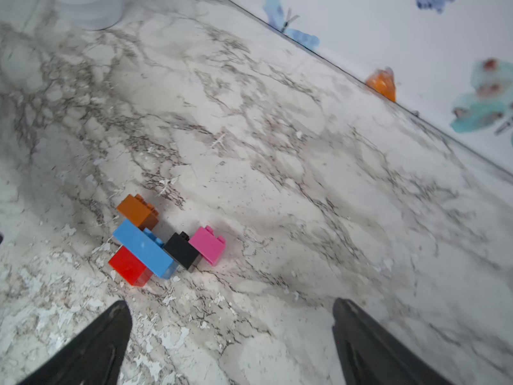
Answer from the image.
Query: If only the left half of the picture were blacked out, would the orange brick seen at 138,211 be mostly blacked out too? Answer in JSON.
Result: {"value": "yes"}
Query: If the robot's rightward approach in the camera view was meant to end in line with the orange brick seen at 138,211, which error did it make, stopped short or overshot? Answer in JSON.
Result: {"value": "overshot"}
